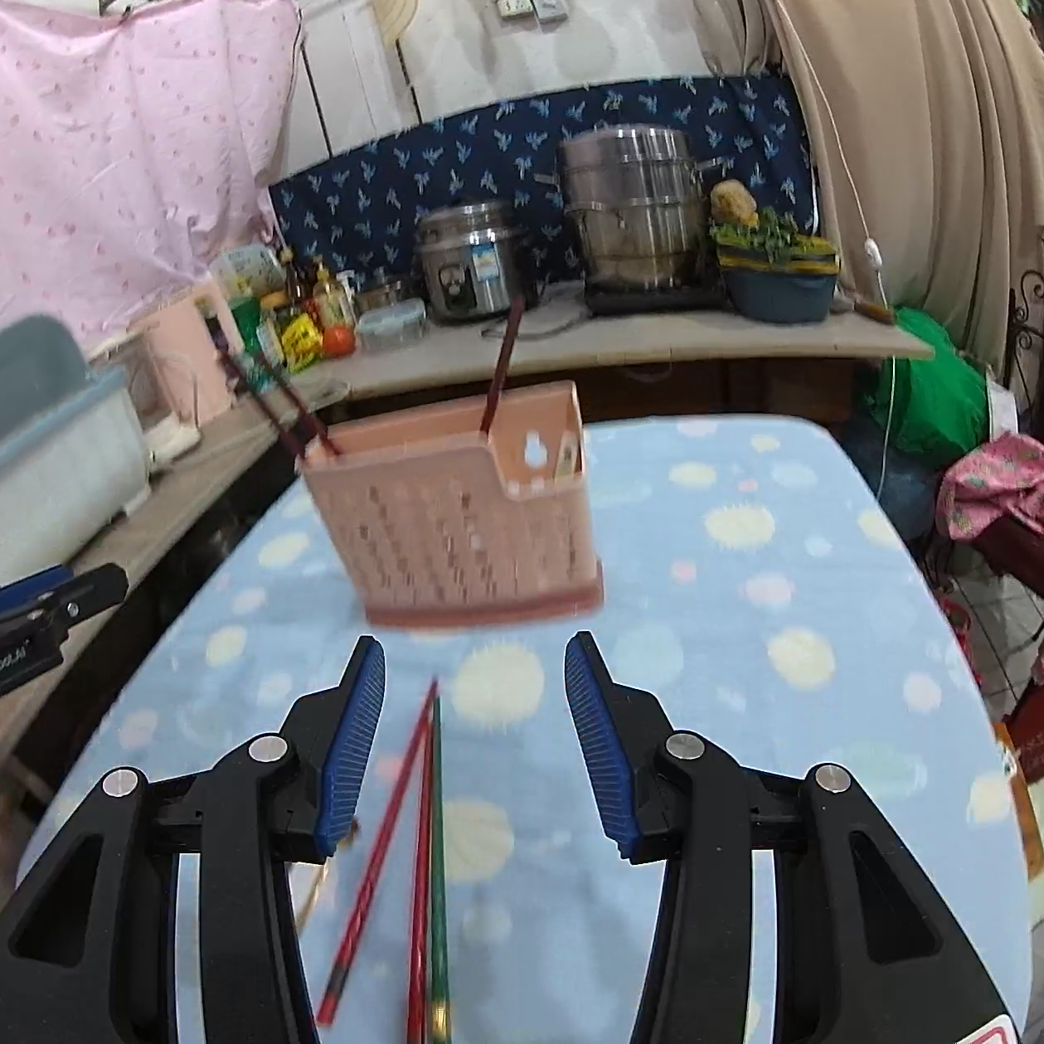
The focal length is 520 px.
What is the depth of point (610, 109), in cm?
90.2
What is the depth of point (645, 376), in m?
0.829
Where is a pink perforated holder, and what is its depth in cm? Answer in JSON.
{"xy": [454, 525], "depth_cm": 32.5}
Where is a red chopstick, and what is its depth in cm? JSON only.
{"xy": [357, 918], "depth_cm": 20.3}
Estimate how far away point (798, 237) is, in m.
0.642
